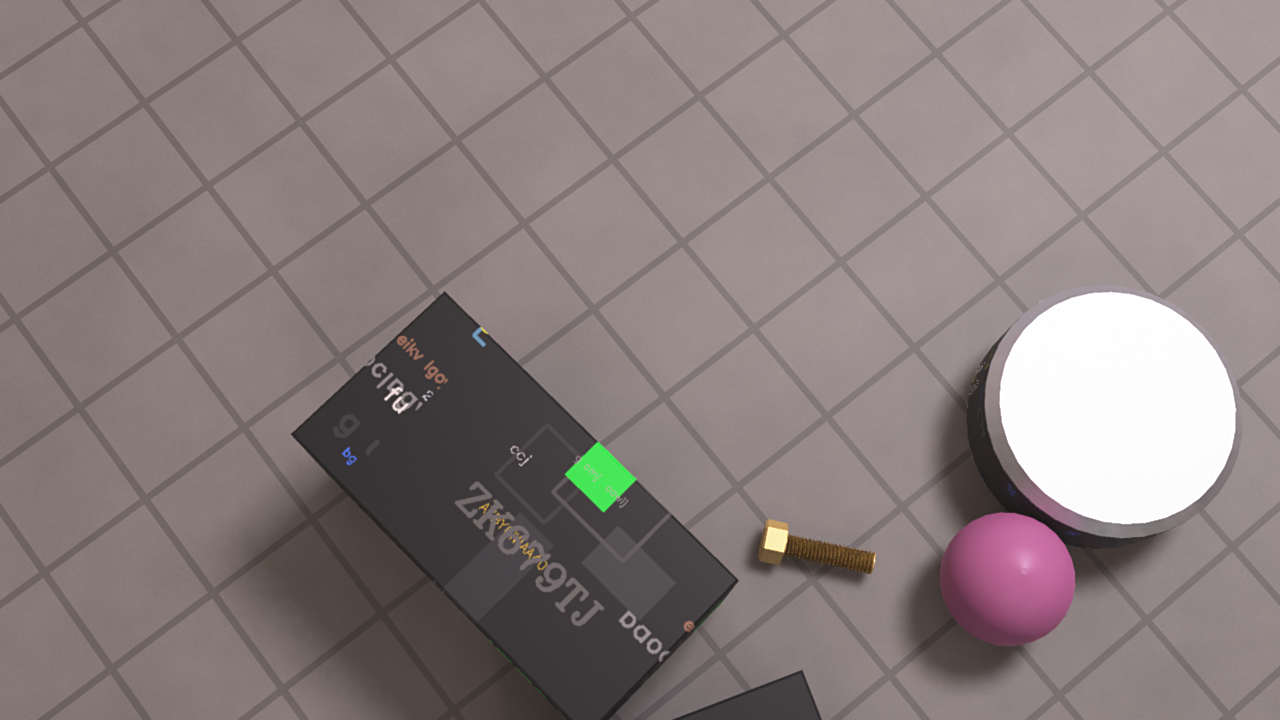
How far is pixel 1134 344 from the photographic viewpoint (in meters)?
0.514

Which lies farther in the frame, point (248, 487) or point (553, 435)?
point (248, 487)

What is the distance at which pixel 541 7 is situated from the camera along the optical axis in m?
0.577

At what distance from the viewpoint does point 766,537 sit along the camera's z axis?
518mm

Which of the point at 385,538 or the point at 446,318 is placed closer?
the point at 446,318

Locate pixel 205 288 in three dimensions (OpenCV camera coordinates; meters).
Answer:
(-0.152, -0.025, 0.547)

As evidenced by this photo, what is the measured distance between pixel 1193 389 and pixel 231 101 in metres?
0.348

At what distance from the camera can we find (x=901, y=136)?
56.8 cm

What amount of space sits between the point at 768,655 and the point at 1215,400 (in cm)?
16.8

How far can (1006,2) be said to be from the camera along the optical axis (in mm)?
583

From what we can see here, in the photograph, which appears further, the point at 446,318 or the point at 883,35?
the point at 883,35

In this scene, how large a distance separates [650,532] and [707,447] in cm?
8.5

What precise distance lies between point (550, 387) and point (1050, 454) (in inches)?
6.64

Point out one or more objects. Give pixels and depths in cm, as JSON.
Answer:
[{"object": "bolt", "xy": [810, 550], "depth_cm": 52.1}, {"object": "ball", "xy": [1007, 579], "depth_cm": 48.7}]

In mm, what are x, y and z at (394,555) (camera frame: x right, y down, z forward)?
(-82, 66, 526)

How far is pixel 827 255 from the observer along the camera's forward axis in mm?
556

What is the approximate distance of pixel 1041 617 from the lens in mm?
490

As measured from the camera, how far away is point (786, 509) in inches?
20.99
